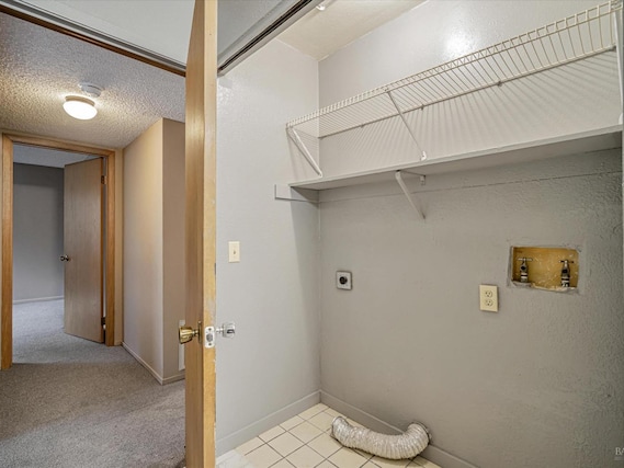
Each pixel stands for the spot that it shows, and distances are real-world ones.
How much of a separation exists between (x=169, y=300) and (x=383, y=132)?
2.15m

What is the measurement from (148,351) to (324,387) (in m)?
1.70

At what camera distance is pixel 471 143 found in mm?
1515

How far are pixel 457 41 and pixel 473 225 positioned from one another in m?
0.92

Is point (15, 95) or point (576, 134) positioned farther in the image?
point (15, 95)

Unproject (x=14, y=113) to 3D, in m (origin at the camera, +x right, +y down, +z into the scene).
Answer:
(-2.43, -0.98, 2.42)

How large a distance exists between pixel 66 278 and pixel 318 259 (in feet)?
11.9

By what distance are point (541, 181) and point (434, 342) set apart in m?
0.90

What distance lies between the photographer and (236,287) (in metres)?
1.73

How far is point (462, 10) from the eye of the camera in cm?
152

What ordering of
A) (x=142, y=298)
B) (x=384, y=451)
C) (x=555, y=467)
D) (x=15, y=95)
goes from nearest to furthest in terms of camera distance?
(x=555, y=467) → (x=384, y=451) → (x=15, y=95) → (x=142, y=298)

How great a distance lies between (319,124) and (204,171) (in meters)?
1.42

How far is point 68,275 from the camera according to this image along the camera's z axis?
3799 millimetres

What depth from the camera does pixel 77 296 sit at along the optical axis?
3.64m

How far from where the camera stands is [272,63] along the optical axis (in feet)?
6.35

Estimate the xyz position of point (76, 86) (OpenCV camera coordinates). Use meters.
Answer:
(-1.62, -1.02, 2.05)

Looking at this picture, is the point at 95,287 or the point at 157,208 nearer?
the point at 157,208

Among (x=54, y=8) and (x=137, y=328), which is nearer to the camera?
(x=54, y=8)

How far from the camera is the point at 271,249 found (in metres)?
1.89

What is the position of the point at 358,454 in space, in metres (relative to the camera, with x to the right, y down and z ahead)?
(0.24, 1.16, 1.62)

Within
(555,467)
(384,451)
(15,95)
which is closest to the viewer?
(555,467)

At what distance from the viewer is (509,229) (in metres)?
1.39

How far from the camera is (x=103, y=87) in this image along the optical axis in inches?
81.6
